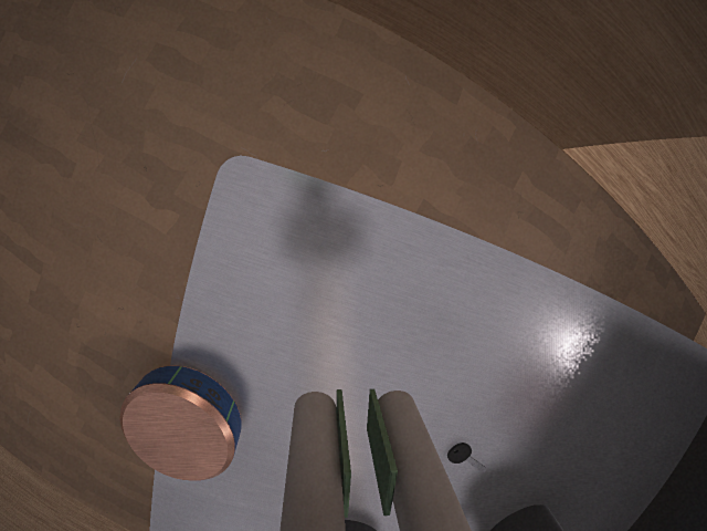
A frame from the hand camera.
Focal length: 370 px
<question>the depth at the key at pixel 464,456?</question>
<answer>26.7 centimetres</answer>
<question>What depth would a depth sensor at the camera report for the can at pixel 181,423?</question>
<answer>20.2 centimetres</answer>
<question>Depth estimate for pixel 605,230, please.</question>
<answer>24.4 centimetres</answer>
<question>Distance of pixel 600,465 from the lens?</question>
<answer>30.2 centimetres</answer>
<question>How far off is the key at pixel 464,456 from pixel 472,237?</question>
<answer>17.9 centimetres</answer>
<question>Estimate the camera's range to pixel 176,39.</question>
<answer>18.7 centimetres</answer>
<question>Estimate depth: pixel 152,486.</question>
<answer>25.1 centimetres</answer>
